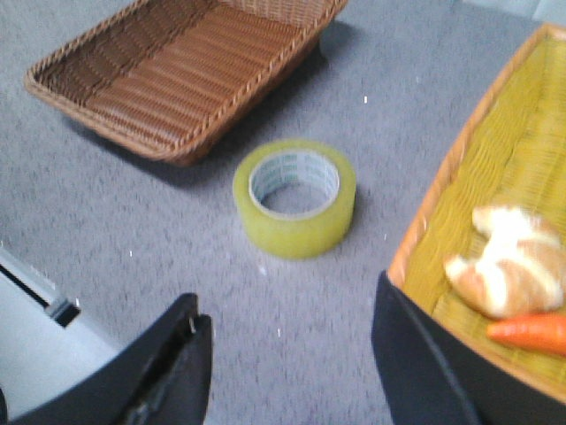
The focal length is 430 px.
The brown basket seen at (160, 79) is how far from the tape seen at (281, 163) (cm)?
That's roughly 22.9 cm.
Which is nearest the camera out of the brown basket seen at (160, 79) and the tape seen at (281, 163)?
That's the tape.
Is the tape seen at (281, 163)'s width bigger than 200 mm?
no
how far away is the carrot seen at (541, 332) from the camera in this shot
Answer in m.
Approximately 0.304 m.
